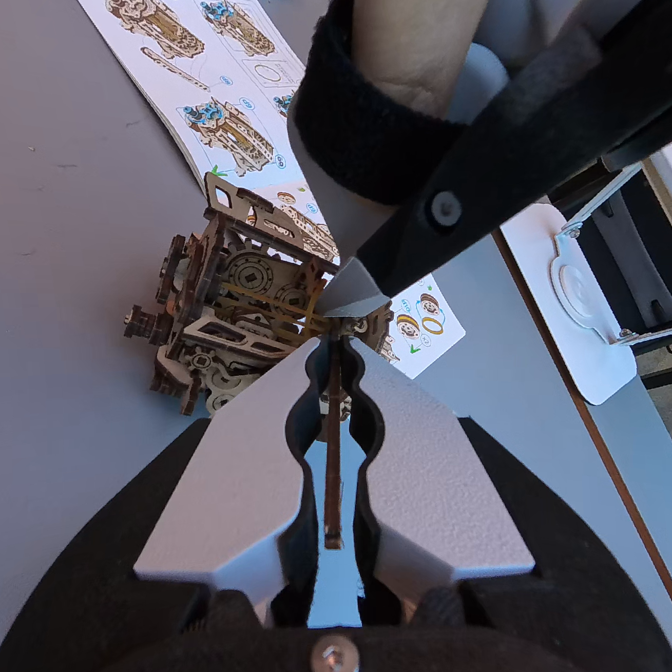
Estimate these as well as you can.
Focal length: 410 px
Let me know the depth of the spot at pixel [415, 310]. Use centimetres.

The spot at pixel [415, 310] sits about 30.1 cm away.

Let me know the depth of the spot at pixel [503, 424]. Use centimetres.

The spot at pixel [503, 424] sits about 30.7 cm away.

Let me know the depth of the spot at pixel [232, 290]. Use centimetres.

The spot at pixel [232, 290] sits about 14.6 cm away.

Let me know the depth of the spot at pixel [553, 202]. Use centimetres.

The spot at pixel [553, 202] sits about 132.3 cm away.

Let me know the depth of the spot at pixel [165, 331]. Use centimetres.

The spot at pixel [165, 331] sits about 14.8 cm away.

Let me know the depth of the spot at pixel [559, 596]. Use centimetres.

The spot at pixel [559, 596] sits about 5.7 cm away.

